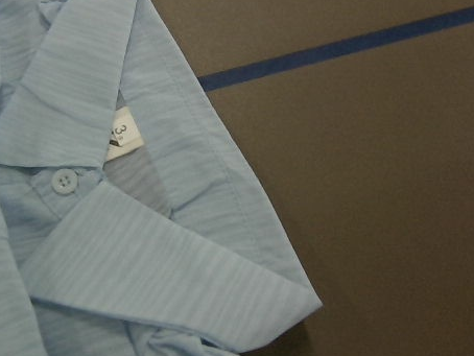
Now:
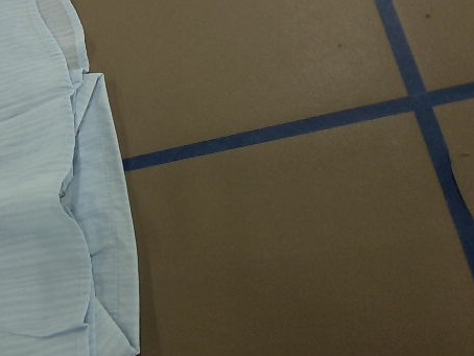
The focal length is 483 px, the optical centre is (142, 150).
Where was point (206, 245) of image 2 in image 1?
[348, 163]
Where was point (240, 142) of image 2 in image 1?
[343, 50]
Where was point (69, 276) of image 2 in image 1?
[171, 228]
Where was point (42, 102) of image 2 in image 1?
[58, 23]
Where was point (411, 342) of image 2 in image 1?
out of view
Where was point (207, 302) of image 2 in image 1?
[377, 229]
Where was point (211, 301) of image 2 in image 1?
[382, 226]
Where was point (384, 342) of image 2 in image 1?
out of view
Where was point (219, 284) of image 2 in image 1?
[384, 205]
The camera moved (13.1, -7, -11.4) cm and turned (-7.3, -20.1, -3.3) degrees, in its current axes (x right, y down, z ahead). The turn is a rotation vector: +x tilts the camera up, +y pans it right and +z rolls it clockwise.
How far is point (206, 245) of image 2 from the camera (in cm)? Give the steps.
In image 1: (348, 163)
Lens distortion: small
With the camera's turn undone = (348, 163) rotated by (7.3, 20.1, 3.3) degrees = (597, 117)
Shift in x = 597 - 206 = 391 px
Pixels from centre = 597 - 142 = 455 px
Depth = (focal length · move right - pixels from centre · move ahead) / shift = (483 · 13.1 - 455 · (-11.4)) / 391 = (6327.3 - (-5187)) / 391 = 11514.3 / 391 = 29.4 cm
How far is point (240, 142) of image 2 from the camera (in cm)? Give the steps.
In image 1: (343, 50)
Lens distortion: small
With the camera's turn undone = (343, 50) rotated by (7.3, 20.1, 3.3) degrees = (613, -32)
Shift in x = 613 - 240 = 373 px
Pixels from centre = 613 - 142 = 471 px
Depth = (focal length · move right - pixels from centre · move ahead) / shift = (483 · 13.1 - 471 · (-11.4)) / 373 = (6327.3 - (-5369.4)) / 373 = 11696.7 / 373 = 31.4 cm
